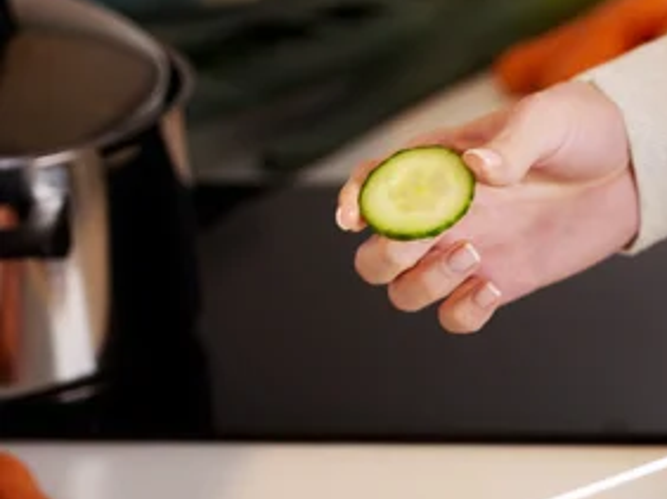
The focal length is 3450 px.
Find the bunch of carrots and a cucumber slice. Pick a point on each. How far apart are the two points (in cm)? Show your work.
Bunch of carrots: at (637, 13), depth ≈ 215.3 cm
Cucumber slice: at (417, 192), depth ≈ 142.9 cm
Gap in the image plane ≈ 22.8 cm
Depth gap = 215.3 - 142.9 = 72.4 cm
Total distance = √(gap in the image plane² + depth gap²) = √(22.8² + 72.4²) = 75.9 cm
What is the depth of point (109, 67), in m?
1.740
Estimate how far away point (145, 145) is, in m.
1.719
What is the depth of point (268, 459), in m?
1.696
